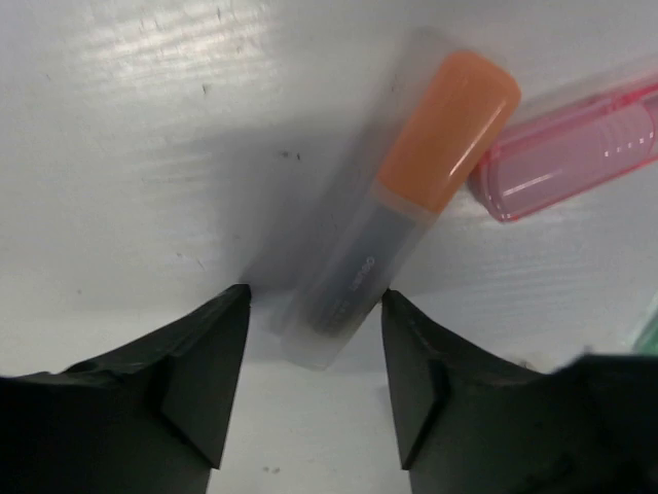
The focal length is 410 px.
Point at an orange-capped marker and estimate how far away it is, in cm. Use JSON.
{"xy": [471, 97], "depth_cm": 10.5}
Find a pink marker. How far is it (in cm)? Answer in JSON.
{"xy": [556, 154], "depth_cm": 11.8}
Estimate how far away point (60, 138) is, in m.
0.121
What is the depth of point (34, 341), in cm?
15.7
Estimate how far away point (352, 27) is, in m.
0.110
